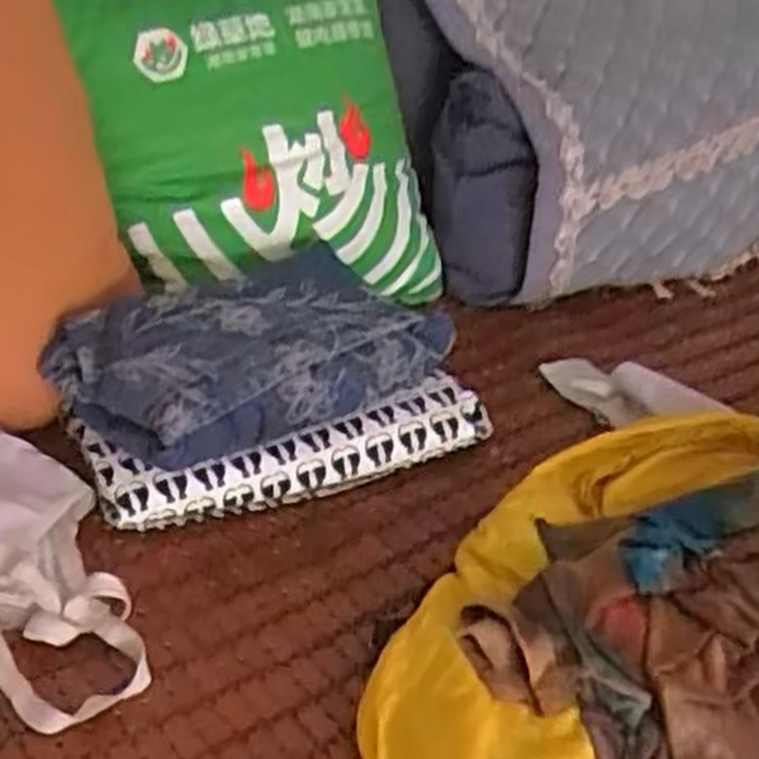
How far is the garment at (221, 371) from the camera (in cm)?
74.3
